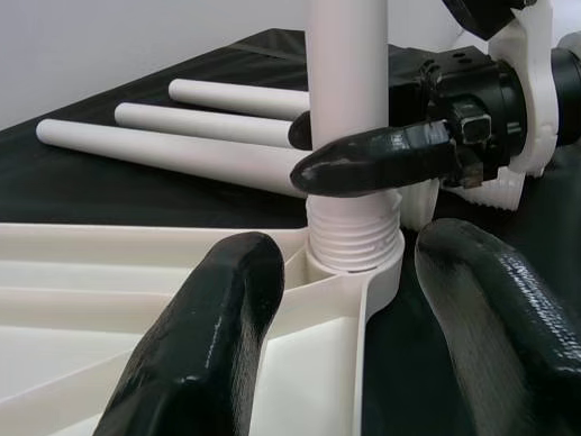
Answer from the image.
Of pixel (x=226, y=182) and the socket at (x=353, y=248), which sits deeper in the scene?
pixel (x=226, y=182)
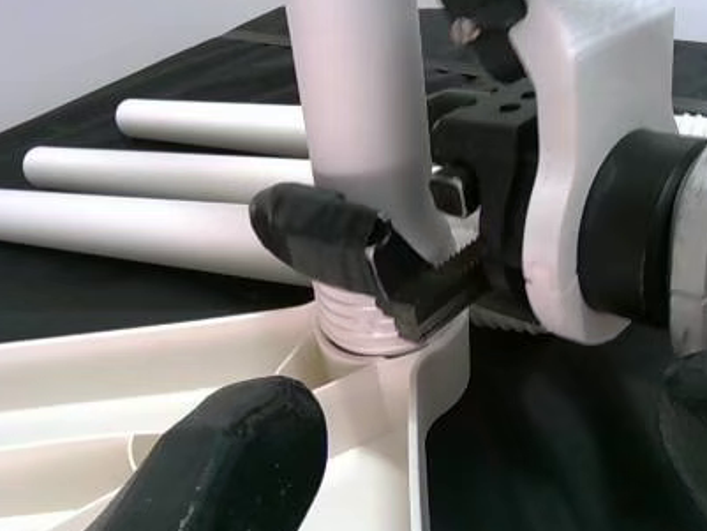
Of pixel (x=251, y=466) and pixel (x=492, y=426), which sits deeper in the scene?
pixel (x=492, y=426)
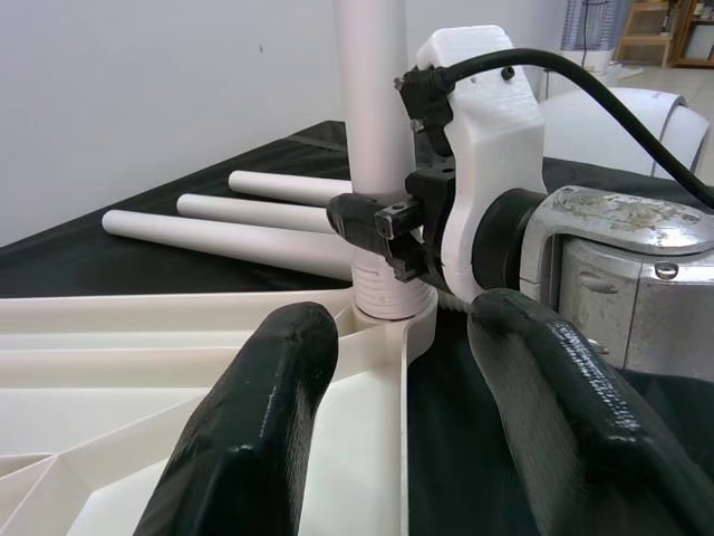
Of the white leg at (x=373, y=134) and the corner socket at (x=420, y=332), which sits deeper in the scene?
the corner socket
